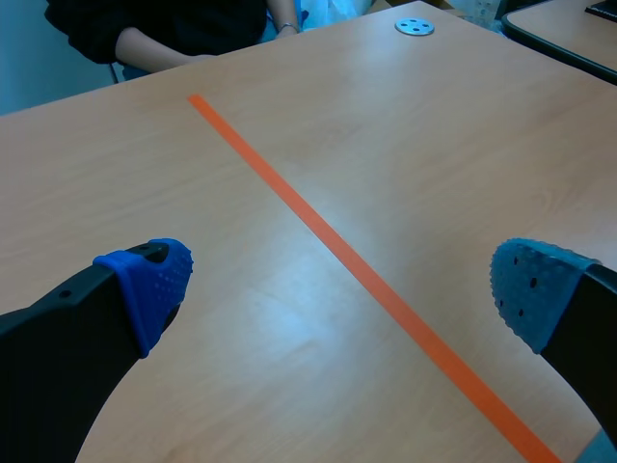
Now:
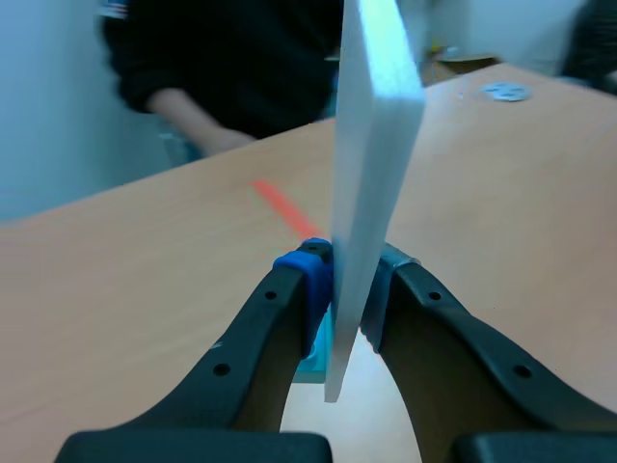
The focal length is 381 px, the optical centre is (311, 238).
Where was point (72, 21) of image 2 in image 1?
out of view
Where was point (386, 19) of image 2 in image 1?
moved
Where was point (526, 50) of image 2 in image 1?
out of view
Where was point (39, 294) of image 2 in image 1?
out of view
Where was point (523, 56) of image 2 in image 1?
out of view
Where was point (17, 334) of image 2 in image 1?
out of view
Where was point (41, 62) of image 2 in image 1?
out of view
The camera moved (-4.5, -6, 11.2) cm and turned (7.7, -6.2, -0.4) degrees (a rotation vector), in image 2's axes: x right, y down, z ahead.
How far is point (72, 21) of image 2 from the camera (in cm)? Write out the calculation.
In image 1: out of view, so can't triangulate
Depth ≈ 68.3 cm
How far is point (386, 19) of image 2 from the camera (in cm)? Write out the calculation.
In image 1: it moved, so can't triangulate
Depth ≈ 6.4 cm
